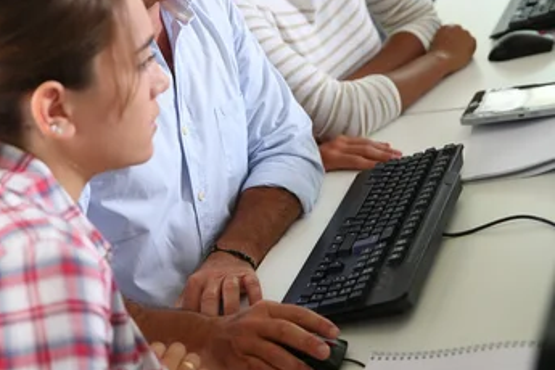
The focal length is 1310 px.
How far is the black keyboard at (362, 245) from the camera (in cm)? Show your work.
Endpoints: (445, 145), (338, 323)
Physical size ~ 25.5 cm
Size in the image = sqrt((445 - 338)**2 + (323 - 145)**2) = 208 px
Depth = focal length * physical size / size in the image = 1310 * 25.5 / 208 = 160.6 cm
